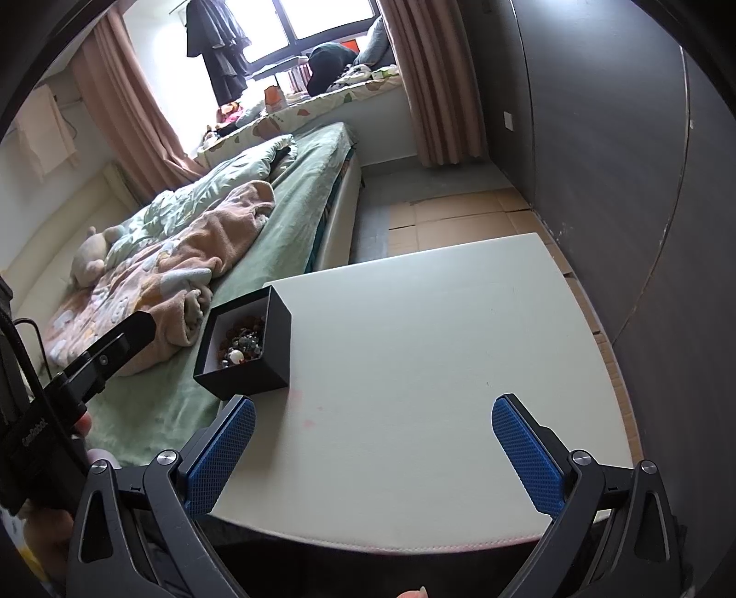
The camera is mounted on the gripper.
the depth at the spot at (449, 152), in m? 1.424
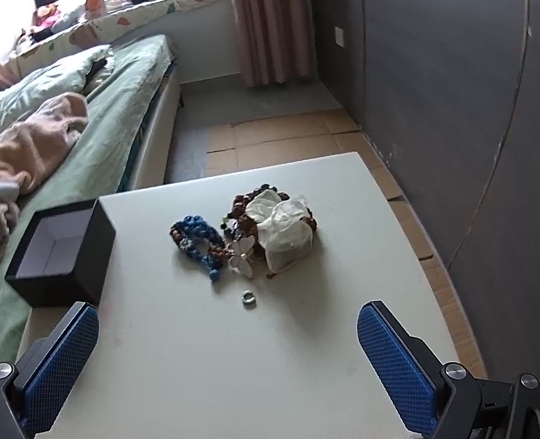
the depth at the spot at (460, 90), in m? 0.578
